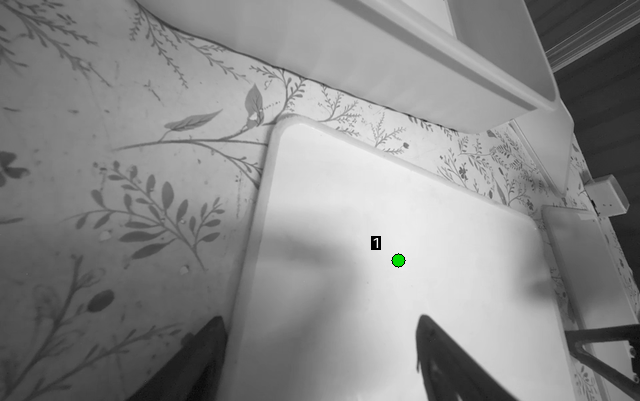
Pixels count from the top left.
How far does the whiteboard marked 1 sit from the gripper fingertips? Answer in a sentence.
It's 77 millimetres.
